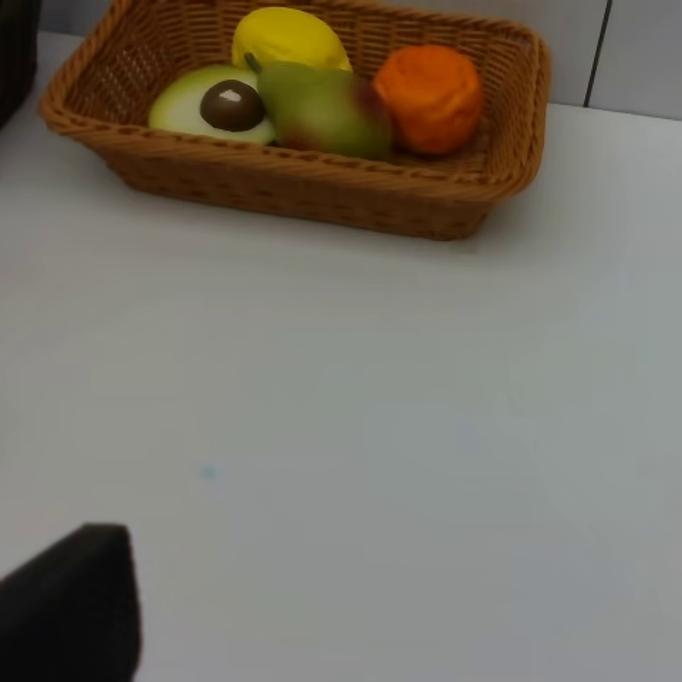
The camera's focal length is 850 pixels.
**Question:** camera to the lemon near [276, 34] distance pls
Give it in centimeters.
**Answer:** 56.0 cm.

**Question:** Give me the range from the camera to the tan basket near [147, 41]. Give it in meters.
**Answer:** 0.598 m.

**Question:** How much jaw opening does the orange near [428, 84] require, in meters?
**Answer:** 0.062 m.

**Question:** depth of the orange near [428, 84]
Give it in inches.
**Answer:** 21.7 in.

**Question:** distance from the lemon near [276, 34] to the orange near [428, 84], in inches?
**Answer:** 4.1 in.

